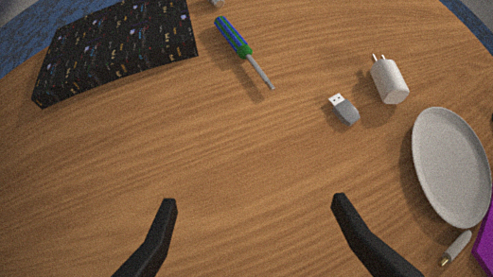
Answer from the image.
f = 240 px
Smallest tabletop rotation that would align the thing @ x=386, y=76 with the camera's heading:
4 degrees
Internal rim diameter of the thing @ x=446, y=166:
13 centimeters
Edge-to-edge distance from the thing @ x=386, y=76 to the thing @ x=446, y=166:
2 centimeters
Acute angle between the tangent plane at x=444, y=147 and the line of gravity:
90 degrees
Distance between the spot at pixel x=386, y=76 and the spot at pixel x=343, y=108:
6 centimeters
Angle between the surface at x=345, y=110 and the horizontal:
1 degree
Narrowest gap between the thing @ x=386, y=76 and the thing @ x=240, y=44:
11 centimeters
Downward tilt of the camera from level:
63 degrees
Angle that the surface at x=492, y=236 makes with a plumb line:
90 degrees
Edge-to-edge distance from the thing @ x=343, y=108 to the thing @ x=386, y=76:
3 centimeters
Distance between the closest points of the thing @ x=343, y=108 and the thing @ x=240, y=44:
5 centimeters
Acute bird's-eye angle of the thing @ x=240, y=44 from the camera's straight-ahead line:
27 degrees
